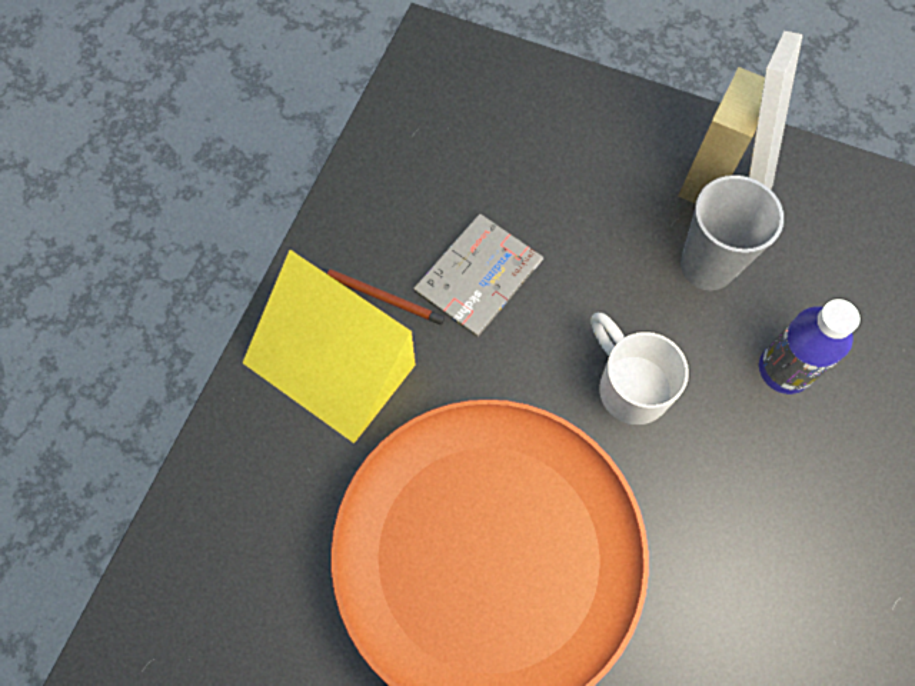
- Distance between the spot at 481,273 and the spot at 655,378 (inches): 8in
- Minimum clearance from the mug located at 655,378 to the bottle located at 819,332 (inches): 4in
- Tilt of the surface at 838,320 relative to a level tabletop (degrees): 1 deg
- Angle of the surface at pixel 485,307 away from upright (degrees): 89 deg
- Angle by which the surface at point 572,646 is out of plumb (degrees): 69 deg
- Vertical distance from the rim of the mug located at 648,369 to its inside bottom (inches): 2in
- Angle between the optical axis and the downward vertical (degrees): 21 deg
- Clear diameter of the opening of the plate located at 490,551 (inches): 11in
